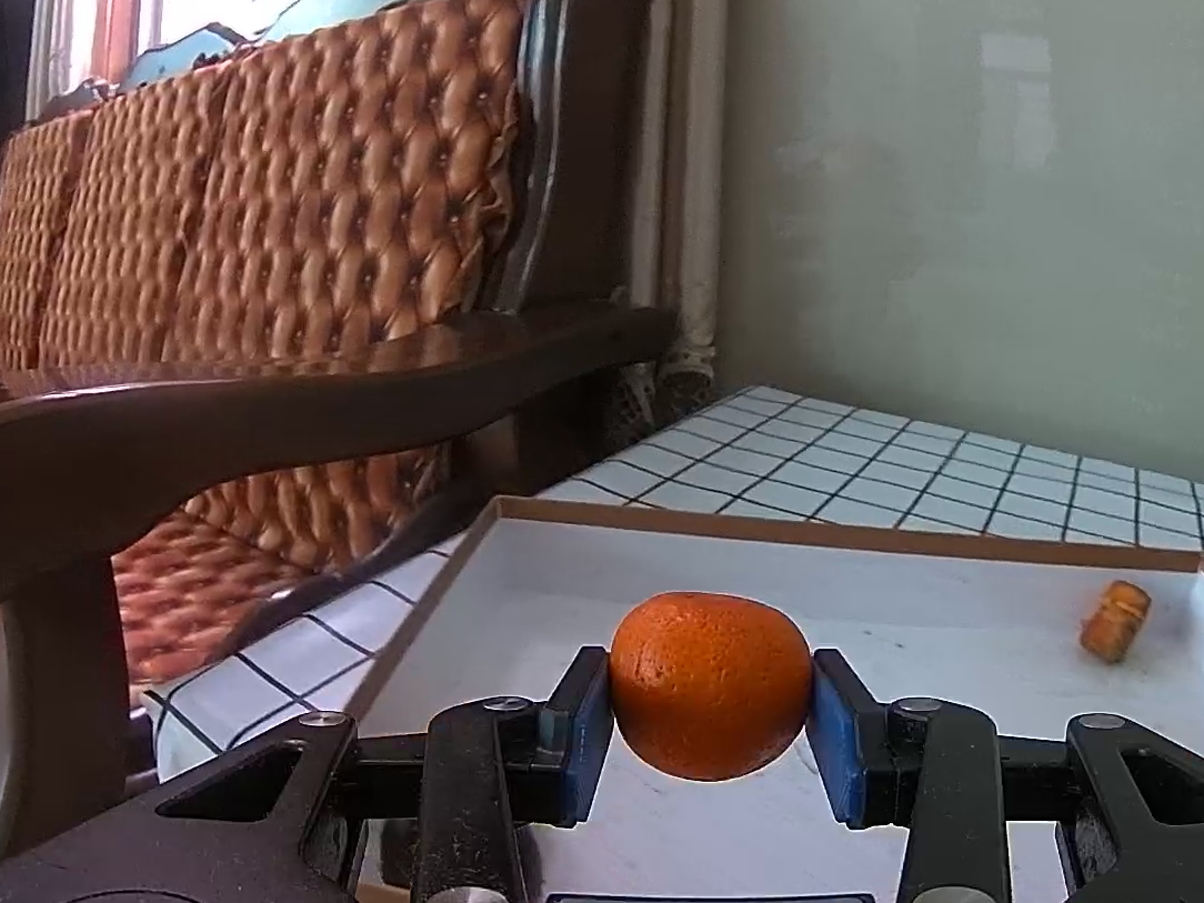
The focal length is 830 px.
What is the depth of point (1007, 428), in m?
0.663
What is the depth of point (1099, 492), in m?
0.535
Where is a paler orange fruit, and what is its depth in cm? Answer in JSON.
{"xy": [709, 675], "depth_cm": 13.0}
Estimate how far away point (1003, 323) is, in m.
0.644
